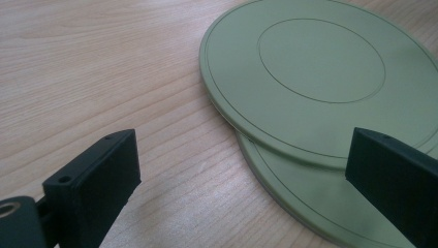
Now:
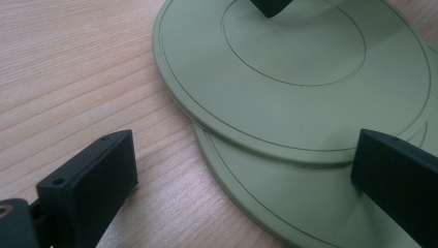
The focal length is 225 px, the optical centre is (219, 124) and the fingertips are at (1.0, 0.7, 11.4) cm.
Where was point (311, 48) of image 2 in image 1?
[336, 69]
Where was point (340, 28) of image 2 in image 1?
[360, 51]
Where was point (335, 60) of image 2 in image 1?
[357, 79]
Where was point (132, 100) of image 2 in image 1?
[183, 114]
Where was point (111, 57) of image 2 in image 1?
[161, 77]
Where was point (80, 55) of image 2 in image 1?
[135, 75]
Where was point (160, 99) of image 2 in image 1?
[207, 113]
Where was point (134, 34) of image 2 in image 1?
[180, 57]
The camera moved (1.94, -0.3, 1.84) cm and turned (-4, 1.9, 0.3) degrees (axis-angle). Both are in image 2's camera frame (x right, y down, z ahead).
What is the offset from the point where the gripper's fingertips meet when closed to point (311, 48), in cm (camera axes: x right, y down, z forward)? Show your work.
Same point in image 1: (336, 69)
Lens distortion: small
Corrected for the turn = (336, 69) rotated by (4, -1.9, -0.3) degrees = (329, 53)
Shift in x = 329 − 311 = 18 px
Pixels from centre = 329 − 219 = 110 px
Depth = (focal length × move right − pixels from centre × move ahead) / shift = (225 × 1.94 − 110 × 1.84) / 18 = (436.5 − 202.4) / 18 = 234.1 / 18 = 13.0 cm
Right of the camera = (x − centre x) × depth / focal length = (311 − 219) × 13.0 / 225 = 5.3 cm
Down from the camera = (y − centre y) × depth / focal length = (48 − 124) × 13.0 / 225 = -4.4 cm
Offset = (right, down, depth) − fingertips = (5.3, -4.4, 13.0) − (1.0, 0.7, 11.4) = (4.3, -5.1, 1.6) cm
Would closing now pinch that exact spot? no
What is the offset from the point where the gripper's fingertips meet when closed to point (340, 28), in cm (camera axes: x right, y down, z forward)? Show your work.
Same point in image 1: (360, 51)
Lens distortion: small
Corrected for the turn = (360, 51) rotated by (4, -1.9, -0.3) degrees = (353, 34)
Shift in x = 353 − 340 = 13 px
Pixels from centre = 353 − 219 = 134 px
Depth = (focal length × move right − pixels from centre × move ahead) / shift = (225 × 1.94 − 134 × 1.84) / 13 = (436.5 − 246.56) / 13 = 189.94 / 13 = 14.6 cm
Right of the camera = (x − centre x) × depth / focal length = (340 − 219) × 14.6 / 225 = 7.9 cm
Down from the camera = (y − centre y) × depth / focal length = (28 − 124) × 14.6 / 225 = -6.2 cm
Offset = (right, down, depth) − fingertips = (7.9, -6.2, 14.6) − (1.0, 0.7, 11.4) = (6.9, -6.9, 3.2) cm
Would closing now pinch that exact spot? no
